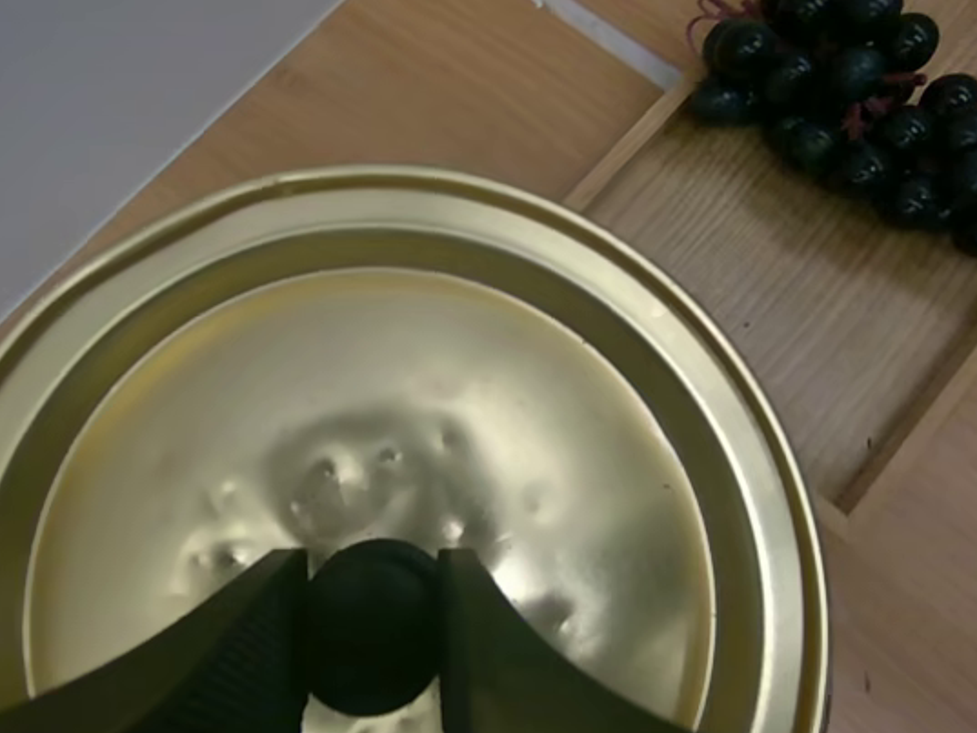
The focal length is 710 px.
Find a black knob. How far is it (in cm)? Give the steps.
Position in the image: (372, 646)
Endpoints: (373, 541), (373, 715)
Apparent size = 715 - 541 = 174 px
Physical size ≈ 2.8 cm
Depth = focal length · physical size / apparent size = 710 · 2.8 / 174 = 11.4 cm
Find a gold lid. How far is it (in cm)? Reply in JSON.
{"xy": [401, 386], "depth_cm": 14.3}
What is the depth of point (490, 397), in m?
0.14
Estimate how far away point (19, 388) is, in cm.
13.2
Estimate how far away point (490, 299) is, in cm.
14.5
